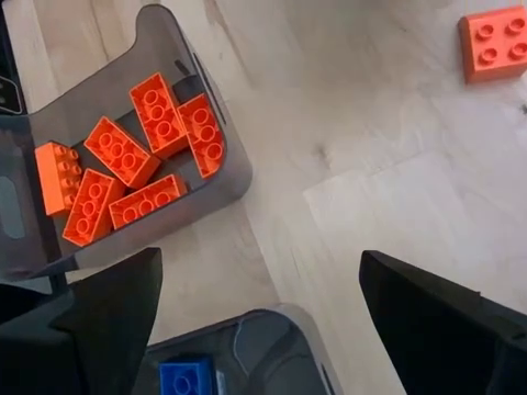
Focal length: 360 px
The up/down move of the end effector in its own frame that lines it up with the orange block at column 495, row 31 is 3.1 in up.
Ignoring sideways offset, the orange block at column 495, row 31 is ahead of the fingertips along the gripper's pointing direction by 5.9 in.
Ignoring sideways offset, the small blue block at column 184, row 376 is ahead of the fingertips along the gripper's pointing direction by 3.8 in.
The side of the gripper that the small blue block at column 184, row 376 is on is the left.
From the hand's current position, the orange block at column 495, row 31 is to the right.
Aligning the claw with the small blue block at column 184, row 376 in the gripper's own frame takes 1.8 in left and 6.0 in down.
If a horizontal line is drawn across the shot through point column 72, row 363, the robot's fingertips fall above it.
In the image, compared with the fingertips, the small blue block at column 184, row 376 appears lower.
